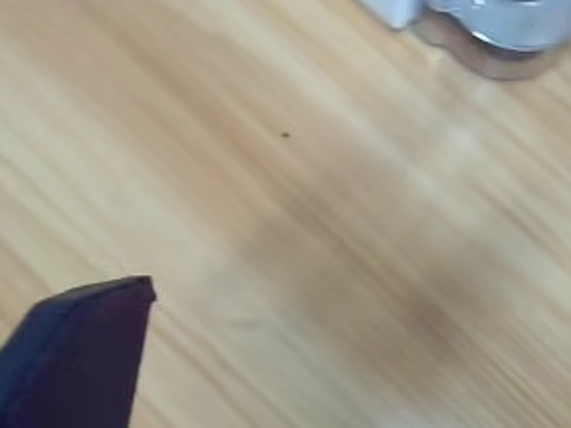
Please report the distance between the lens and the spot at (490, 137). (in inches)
about 11 inches
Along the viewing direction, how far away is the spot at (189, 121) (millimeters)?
about 297 millimeters
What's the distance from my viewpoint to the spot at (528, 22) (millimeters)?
about 250 millimeters
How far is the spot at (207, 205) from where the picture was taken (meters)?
about 0.28 meters
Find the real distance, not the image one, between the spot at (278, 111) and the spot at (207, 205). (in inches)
about 2 inches
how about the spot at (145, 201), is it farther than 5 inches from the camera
yep
